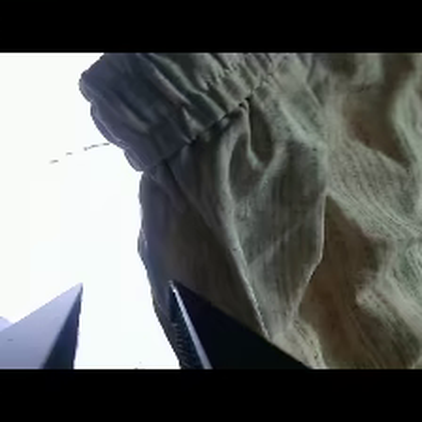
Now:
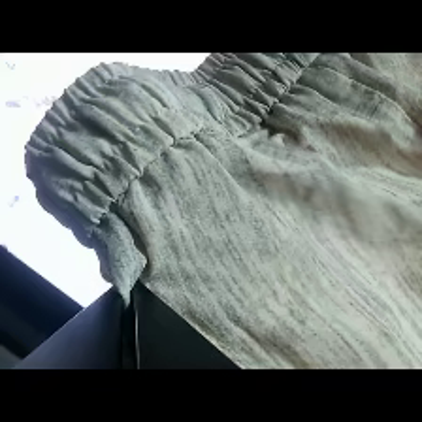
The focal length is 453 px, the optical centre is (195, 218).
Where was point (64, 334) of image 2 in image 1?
on the gripper
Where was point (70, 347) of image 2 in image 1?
on the gripper
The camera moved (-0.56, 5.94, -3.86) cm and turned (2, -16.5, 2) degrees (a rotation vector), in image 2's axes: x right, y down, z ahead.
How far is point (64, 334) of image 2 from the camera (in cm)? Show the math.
In image 1: it moves with the camera, so can't triangulate
Estimated depth: about 11.5 cm
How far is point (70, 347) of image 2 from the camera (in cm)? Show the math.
In image 1: it moves with the camera, so can't triangulate
Estimated depth: about 10.8 cm
